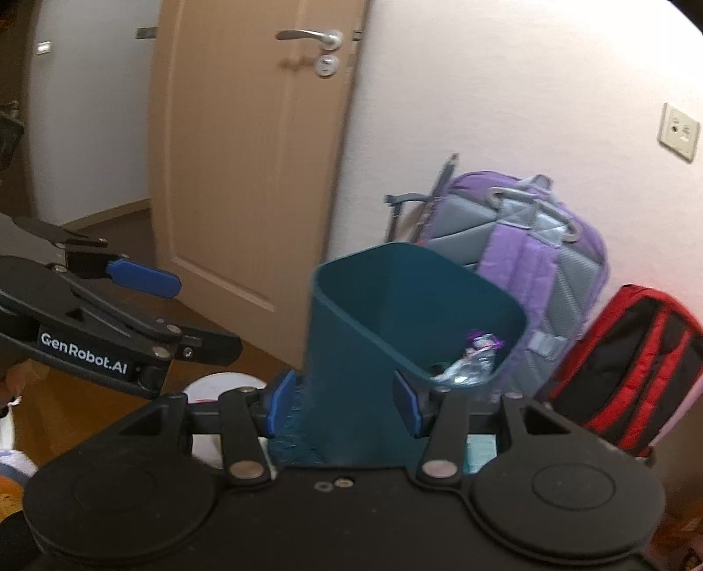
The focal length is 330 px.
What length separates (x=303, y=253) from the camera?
860 millimetres

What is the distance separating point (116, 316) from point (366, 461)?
1.172 ft

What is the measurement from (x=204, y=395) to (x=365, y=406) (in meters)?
0.579

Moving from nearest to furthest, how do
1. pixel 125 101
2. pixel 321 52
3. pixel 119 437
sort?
pixel 119 437 < pixel 321 52 < pixel 125 101

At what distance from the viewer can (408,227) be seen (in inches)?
28.44

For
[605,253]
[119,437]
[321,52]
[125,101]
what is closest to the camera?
[119,437]

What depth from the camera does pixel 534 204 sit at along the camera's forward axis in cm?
39.1

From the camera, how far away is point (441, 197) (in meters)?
0.496

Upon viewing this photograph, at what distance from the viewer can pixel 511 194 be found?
0.409m

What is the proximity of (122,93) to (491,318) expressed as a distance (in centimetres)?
236.7

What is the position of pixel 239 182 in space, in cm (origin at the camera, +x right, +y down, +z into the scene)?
(-30.3, -33.0, 84.4)

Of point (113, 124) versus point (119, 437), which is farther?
point (113, 124)

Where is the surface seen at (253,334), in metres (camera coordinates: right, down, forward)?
(-0.332, 0.123, 1.129)

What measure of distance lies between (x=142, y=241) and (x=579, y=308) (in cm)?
200.6

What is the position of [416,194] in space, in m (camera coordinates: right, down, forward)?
(0.146, -0.223, 0.659)

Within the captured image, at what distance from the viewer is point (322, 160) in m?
0.709

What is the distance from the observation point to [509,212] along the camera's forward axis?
417 millimetres

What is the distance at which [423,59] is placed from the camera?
0.551m

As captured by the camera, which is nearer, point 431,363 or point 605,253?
point 605,253

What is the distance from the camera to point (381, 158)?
723 millimetres

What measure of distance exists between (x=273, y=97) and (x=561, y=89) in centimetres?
64.2

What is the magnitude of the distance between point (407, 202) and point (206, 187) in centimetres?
62.1
